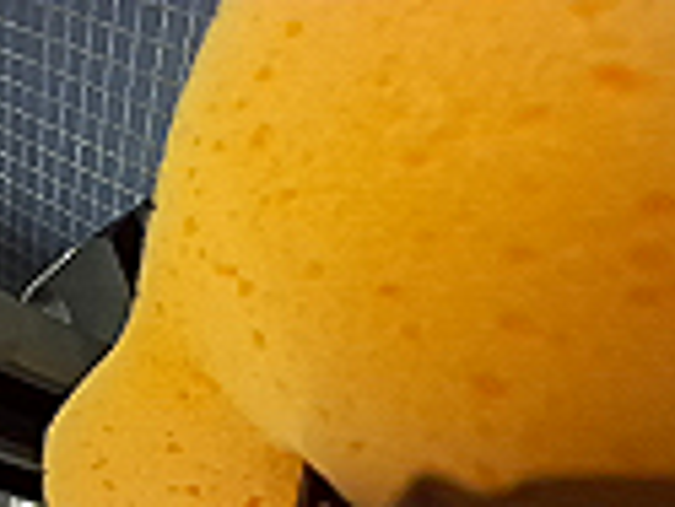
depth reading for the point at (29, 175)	87.8 cm
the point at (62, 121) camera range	80.4 cm
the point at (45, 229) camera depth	90.2 cm
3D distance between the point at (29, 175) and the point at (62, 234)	13.6 cm
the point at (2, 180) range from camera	91.6 cm
